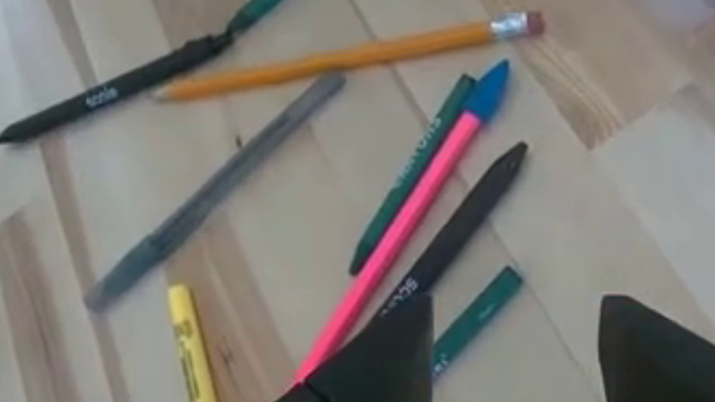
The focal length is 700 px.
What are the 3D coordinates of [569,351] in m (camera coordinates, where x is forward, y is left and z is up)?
(0.230, -0.072, -0.051)

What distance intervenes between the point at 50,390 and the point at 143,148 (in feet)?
0.379

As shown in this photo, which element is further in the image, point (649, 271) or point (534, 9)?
point (534, 9)

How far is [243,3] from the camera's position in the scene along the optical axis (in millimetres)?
344

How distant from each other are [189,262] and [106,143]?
0.279ft

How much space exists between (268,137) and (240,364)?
9.6 cm

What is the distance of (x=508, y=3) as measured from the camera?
0.277m

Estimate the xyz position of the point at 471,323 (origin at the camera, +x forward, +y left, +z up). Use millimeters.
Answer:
(245, -41, -43)

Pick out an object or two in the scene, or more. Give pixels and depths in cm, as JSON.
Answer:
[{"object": "orange pencil", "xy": [353, 55], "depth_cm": 30.0}]

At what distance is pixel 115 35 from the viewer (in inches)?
14.90

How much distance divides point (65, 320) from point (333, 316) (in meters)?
0.142

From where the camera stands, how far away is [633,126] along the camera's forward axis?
0.787 ft

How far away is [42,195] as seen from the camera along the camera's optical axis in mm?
370

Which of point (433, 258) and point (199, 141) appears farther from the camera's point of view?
point (199, 141)

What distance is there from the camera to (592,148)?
244mm

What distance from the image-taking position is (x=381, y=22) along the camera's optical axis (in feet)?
0.995

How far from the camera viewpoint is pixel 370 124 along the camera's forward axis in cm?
29.2

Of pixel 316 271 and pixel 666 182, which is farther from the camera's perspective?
pixel 316 271
